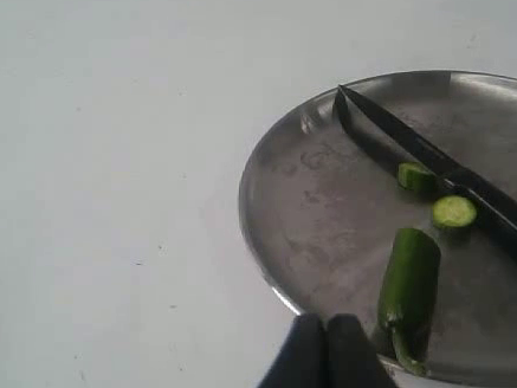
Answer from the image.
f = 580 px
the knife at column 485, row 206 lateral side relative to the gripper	right
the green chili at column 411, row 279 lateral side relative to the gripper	right
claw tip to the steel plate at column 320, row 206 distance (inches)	9
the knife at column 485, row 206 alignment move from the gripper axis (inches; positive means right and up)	(4, -2)
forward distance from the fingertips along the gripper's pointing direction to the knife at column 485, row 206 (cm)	20
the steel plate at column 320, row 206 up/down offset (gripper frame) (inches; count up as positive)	-2
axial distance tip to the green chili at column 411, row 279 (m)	0.15
